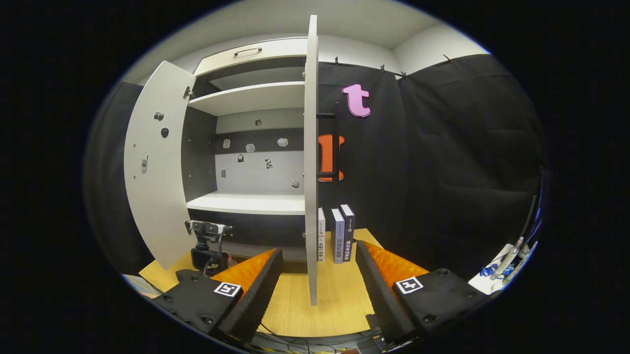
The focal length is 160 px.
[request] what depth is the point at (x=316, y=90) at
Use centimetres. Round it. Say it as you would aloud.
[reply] nineteen centimetres
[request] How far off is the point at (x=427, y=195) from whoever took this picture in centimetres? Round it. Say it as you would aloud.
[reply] seventy-nine centimetres
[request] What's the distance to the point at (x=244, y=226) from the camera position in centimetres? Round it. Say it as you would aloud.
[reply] seventy-eight centimetres
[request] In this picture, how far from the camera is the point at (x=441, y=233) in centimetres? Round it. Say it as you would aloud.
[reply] sixty-seven centimetres
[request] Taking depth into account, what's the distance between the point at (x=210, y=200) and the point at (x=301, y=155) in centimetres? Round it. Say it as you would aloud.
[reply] forty-nine centimetres
